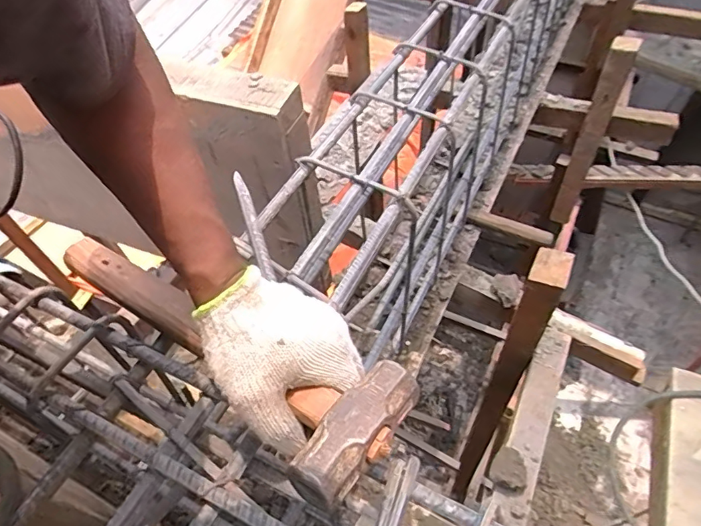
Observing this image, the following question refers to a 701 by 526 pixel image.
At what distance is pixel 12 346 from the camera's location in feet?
1.476

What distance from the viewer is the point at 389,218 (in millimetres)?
501

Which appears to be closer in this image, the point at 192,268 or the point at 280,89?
the point at 192,268

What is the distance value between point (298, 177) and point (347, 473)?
13.82 inches

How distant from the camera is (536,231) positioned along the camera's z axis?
0.948m

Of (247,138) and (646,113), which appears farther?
(646,113)

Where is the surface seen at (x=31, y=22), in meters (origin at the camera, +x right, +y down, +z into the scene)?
(-0.121, -0.091, 0.186)

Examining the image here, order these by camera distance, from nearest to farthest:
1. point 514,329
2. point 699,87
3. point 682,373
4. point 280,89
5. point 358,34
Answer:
point 280,89 < point 682,373 < point 514,329 < point 358,34 < point 699,87

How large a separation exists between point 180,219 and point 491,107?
2.936 feet

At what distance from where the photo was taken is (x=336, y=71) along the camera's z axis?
145.4 cm

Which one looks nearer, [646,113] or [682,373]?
[682,373]

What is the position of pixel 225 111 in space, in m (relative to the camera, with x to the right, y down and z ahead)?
(-0.152, -0.185, 0.597)

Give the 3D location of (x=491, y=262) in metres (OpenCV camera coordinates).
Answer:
(0.313, -0.001, 1.089)

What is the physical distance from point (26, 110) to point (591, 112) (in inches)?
44.61

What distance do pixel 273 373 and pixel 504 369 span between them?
69.8 centimetres

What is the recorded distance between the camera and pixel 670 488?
61.6 centimetres

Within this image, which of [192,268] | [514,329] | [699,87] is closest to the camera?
[192,268]

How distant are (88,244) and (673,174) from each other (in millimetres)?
2435

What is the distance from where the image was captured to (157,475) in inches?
13.75

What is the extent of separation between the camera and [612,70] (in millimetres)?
1019

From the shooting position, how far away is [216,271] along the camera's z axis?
0.331m

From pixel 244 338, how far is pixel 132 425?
58.1cm

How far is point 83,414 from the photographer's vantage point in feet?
1.214
